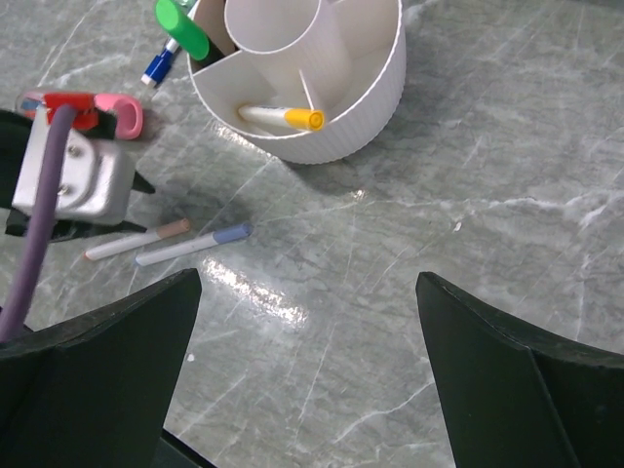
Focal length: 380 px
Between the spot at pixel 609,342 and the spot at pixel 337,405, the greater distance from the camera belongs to the spot at pixel 337,405.
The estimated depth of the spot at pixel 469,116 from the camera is 30.4 centimetres.
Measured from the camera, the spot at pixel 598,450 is 5.7 centimetres away.
